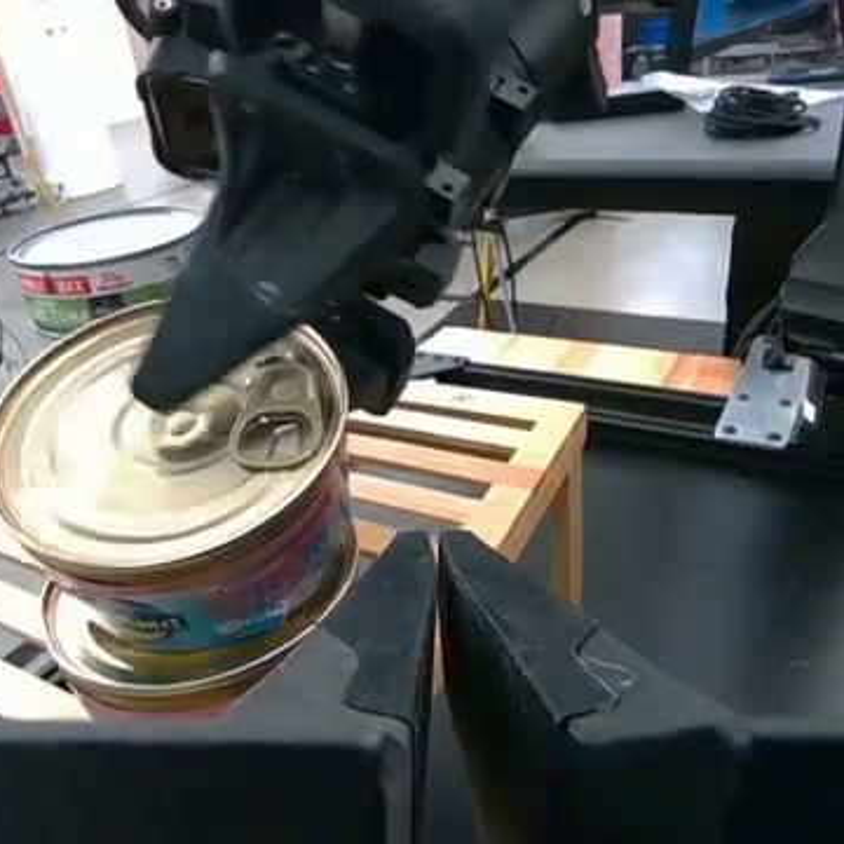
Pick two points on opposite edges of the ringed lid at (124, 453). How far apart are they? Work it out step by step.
True size: about 8.2 cm
Edge pixels: (1, 517), (326, 349)
Apparent size = sqrt((326 - 1)^2 + (517 - 349)^2) = 366 px
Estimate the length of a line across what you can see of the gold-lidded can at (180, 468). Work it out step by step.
True size: about 9.2 cm
Edge pixels: (110, 319), (267, 654)
Apparent size = sqrt((267 - 110)^2 + (654 - 319)^2) = 370 px
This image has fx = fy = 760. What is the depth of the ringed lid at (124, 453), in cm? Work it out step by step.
Distance from the camera = focal length * true size / apparent size = 760 * 8.2 / 366 = 17.0 cm
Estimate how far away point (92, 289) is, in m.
0.299
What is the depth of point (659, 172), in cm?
80.3
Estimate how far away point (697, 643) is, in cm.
41.8
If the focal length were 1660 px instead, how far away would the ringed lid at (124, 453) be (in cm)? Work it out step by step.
Distance from the camera = focal length * true size / apparent size = 1660 * 8.2 / 366 = 37.2 cm
